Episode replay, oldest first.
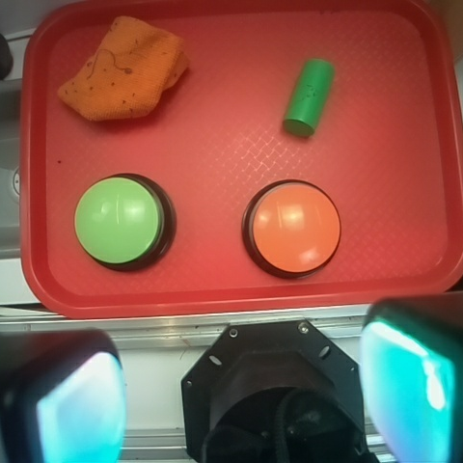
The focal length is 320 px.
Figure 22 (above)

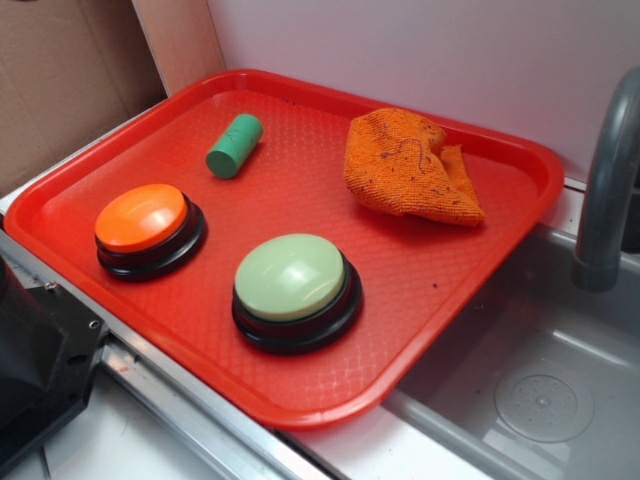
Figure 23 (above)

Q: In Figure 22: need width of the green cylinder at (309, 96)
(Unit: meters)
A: Approx. 0.030m.
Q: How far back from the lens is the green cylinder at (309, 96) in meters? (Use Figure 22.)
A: Approx. 0.276m.
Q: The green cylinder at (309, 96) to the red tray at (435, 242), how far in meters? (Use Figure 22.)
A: Approx. 0.179m.
